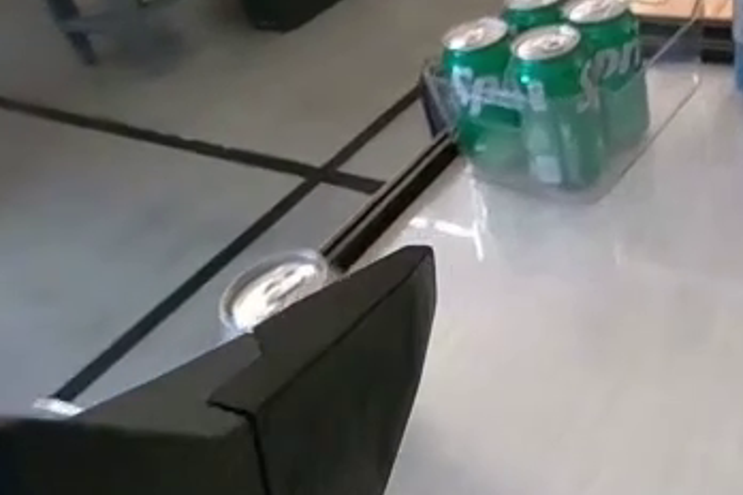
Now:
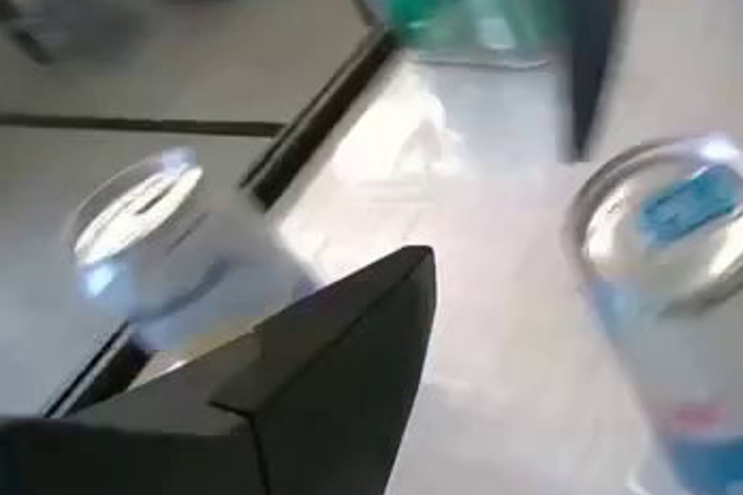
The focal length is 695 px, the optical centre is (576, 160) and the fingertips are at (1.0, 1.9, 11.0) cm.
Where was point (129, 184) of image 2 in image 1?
[269, 276]
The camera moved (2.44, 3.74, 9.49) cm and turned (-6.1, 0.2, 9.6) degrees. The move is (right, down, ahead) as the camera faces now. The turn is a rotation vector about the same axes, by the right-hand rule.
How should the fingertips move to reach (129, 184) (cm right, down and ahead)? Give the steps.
In image 1: (269, 276)
Lens distortion: small
Corrected for the turn = (269, 276) rotated by (6.1, -0.2, -9.6) degrees = (288, 250)
Disparity in x = 288 - 129 = 159 px
Pixels from centre = 288 - 576 = -288 px
Depth = (focal length * move right - pixels from centre * move ahead) / disparity = (695 * 2.44 - (-288) * 9.49) / 159 = (1695.8 - (-2733.12)) / 159 = 4428.92 / 159 = 27.9 cm
Right of the camera ≈ -18.2 cm
Down from the camera ≈ 1.0 cm
Offset = (right, down, depth) - fingertips = (-18.2, 1.0, 27.9) - (1.0, 1.9, 11.0) = (-19.2, -0.9, 16.9) cm
Between the fingers? no
